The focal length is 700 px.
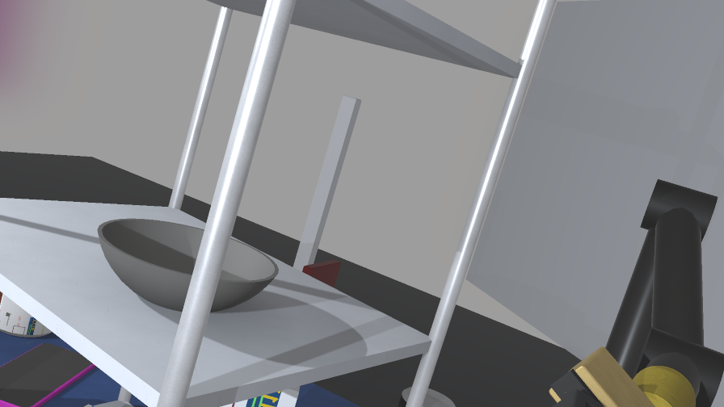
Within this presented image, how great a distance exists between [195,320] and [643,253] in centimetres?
56.7

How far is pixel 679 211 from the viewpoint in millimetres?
740

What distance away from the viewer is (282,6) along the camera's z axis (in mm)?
325

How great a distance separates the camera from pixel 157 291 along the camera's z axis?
0.458 m

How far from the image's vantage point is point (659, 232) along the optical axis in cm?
73.6

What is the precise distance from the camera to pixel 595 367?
474 mm

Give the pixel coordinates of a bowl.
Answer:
[179,257]

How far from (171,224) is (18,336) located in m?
0.489

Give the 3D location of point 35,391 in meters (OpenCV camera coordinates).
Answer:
(-0.365, 0.210, 0.786)

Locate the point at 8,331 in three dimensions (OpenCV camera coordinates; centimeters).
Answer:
(-45.7, 16.6, 90.9)

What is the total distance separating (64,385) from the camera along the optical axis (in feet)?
2.685

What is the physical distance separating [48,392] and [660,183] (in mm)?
717

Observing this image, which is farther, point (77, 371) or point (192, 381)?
point (77, 371)

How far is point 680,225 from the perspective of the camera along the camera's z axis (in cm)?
72.4

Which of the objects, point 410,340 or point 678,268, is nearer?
point 410,340

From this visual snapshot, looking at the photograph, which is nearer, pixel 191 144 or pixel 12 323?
pixel 191 144

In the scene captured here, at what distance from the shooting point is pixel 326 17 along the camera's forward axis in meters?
0.532

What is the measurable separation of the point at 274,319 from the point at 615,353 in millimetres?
405
